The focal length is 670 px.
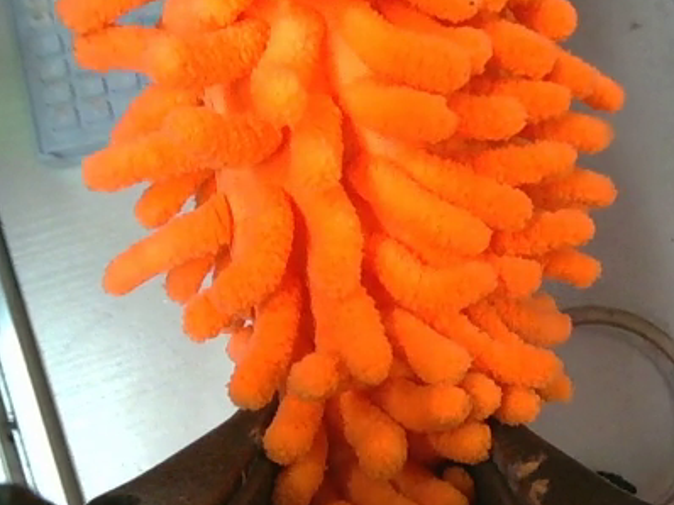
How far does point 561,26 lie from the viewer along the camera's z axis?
0.363 feet

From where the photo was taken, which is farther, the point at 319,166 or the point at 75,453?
the point at 75,453

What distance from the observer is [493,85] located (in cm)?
10.0

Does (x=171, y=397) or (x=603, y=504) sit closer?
(x=603, y=504)

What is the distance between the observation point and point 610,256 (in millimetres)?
287

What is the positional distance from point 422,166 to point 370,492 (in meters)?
0.05

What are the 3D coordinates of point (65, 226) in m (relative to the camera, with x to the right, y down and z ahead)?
(-0.110, -0.010, 0.283)

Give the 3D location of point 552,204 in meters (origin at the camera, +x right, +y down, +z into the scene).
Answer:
(0.035, -0.008, 0.109)

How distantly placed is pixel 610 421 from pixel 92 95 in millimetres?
250

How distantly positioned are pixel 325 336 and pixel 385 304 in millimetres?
10

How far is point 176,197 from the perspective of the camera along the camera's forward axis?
0.379 feet

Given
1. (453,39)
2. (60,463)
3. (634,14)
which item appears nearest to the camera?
(453,39)

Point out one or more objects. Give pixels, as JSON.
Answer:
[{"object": "strands", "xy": [378, 443]}, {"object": "clear tape ring", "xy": [664, 404]}]

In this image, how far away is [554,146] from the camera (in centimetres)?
10.4

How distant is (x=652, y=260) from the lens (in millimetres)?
287

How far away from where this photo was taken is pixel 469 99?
9.5 cm

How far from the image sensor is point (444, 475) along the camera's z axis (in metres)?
0.10
